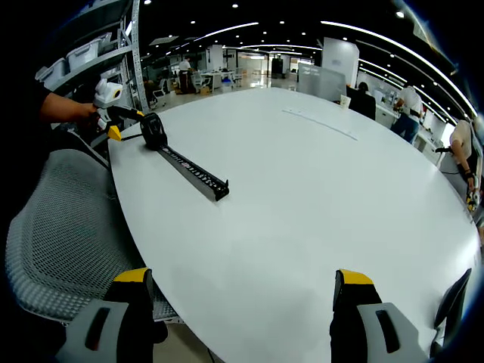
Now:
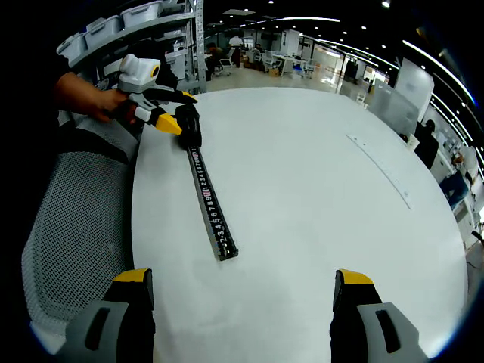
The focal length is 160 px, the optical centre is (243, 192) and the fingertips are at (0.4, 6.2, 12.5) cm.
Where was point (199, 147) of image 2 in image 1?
[166, 144]
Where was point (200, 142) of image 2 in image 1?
[166, 141]
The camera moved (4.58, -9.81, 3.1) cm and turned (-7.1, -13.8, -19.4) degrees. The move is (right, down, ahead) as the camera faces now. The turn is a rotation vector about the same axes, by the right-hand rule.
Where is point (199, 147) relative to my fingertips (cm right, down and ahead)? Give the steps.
Same point in image 1: (166, 144)
Lens distortion: too large to triangulate
Depth ≈ 31.3 cm
Right of the camera ≈ -9.2 cm
Down from the camera ≈ -9.3 cm
From the fingertips = (right, down, depth) − fingertips = (-9.2, -9.3, 31.3) − (0.4, 6.2, 12.5) = (-9.6, -15.5, 18.8) cm
Would the fingertips close on that exact spot? no
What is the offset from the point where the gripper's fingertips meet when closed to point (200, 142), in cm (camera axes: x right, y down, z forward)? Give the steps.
Same point in image 1: (166, 141)
Lens distortion: too large to triangulate
Depth ≈ 31.2 cm
Right of the camera ≈ -9.0 cm
Down from the camera ≈ -10.3 cm
From the fingertips = (right, down, depth) − fingertips = (-9.0, -10.3, 31.2) − (0.4, 6.2, 12.5) = (-9.4, -16.5, 18.7) cm
Would the fingertips close on that exact spot? no
